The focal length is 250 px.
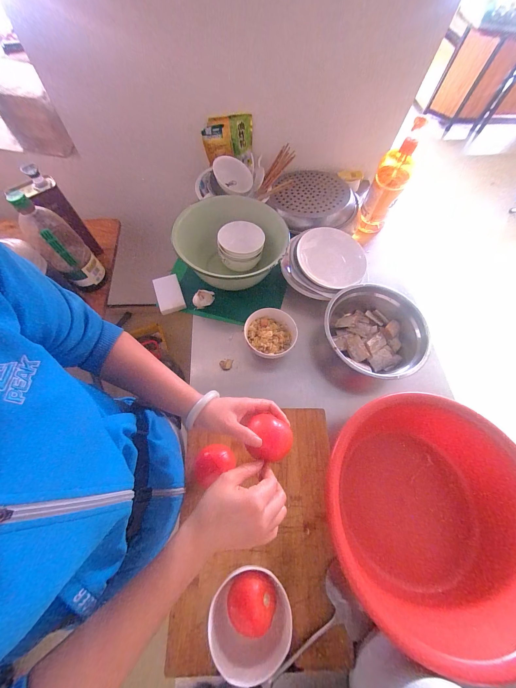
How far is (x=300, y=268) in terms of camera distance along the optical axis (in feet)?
2.01

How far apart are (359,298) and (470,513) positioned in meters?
0.47

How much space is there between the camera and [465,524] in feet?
1.48

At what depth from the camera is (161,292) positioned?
62.1 centimetres

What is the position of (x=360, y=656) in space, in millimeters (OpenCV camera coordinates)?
(150, 460, 373)

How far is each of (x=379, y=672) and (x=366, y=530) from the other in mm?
160

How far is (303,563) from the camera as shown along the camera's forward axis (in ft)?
1.37

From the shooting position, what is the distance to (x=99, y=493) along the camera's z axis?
21.9cm

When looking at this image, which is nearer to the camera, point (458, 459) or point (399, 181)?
point (458, 459)

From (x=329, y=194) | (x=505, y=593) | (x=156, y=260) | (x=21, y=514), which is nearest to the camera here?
(x=21, y=514)

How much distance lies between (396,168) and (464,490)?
0.76 meters

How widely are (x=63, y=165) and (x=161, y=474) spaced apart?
37.57 inches

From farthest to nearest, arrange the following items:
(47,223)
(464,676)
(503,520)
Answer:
1. (47,223)
2. (503,520)
3. (464,676)

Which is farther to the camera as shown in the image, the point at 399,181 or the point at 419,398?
the point at 399,181

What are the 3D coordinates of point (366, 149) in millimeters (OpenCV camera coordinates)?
(422, -758, 986)

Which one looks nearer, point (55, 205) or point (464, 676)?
point (464, 676)

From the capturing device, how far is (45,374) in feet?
0.71

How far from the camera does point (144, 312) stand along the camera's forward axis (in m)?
1.33

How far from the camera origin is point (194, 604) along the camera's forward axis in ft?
1.27

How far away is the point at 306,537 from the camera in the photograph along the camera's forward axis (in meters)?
0.43

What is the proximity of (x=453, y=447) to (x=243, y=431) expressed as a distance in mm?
453

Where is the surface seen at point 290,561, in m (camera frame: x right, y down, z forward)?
(0.053, 0.360, 0.418)

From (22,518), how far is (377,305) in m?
0.68
